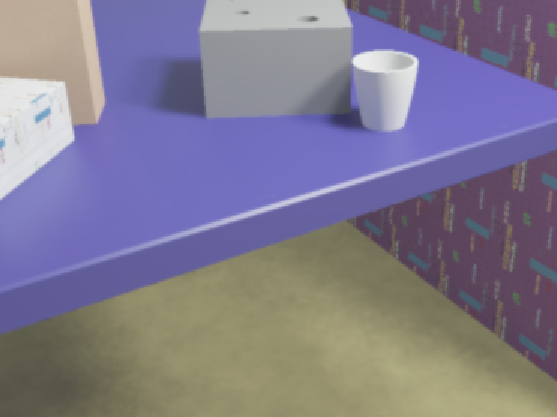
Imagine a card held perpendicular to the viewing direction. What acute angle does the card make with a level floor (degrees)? 61
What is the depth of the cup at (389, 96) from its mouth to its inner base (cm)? 5
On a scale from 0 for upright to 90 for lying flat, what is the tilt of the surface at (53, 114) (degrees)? 0
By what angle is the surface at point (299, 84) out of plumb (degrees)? 0
